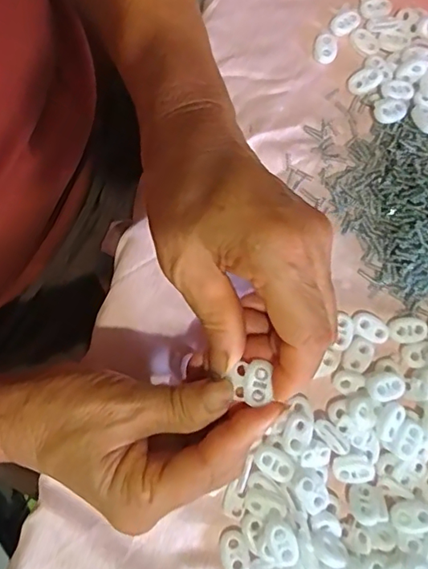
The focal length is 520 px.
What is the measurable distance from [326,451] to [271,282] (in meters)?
0.139

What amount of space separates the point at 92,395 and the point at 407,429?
18.0 cm

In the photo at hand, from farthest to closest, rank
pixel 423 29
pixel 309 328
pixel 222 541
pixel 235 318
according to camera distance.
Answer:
pixel 423 29, pixel 222 541, pixel 235 318, pixel 309 328

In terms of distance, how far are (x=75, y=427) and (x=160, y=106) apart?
15.9 centimetres

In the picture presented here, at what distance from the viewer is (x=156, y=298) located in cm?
32.5

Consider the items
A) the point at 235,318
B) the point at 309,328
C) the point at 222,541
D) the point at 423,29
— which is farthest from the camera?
the point at 423,29

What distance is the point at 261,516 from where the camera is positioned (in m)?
0.308

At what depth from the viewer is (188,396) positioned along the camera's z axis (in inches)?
10.23

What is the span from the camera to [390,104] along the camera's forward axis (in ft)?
1.144

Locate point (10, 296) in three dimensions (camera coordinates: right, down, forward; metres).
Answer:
(-0.150, 0.008, 0.365)

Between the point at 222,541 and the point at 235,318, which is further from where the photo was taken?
the point at 222,541

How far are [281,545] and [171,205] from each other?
0.191 m

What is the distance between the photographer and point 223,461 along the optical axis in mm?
248

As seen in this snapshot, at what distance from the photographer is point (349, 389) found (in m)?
0.327

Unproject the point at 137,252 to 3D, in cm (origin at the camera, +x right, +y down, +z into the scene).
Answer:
(-5.0, -2.2, 32.5)

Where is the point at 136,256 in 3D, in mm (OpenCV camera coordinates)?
(-50, -20, 325)

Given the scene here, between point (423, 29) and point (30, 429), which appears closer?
point (30, 429)

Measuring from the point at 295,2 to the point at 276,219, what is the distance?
23.0cm

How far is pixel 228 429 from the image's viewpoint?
25.1 cm

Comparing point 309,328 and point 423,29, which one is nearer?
point 309,328

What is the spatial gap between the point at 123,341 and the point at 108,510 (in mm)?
97

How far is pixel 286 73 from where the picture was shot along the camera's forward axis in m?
0.356

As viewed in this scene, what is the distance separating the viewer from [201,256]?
9.33 inches
